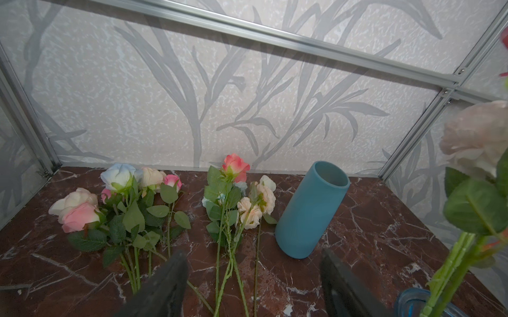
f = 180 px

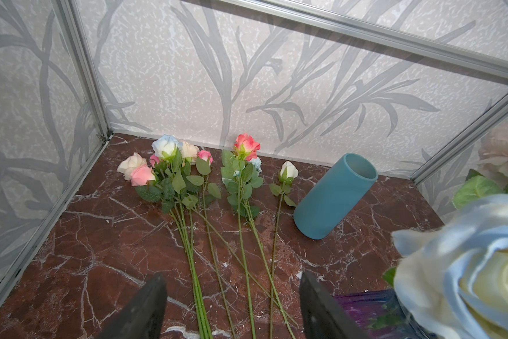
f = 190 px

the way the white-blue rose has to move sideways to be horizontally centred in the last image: left.
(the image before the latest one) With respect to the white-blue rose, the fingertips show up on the right side of the frame.
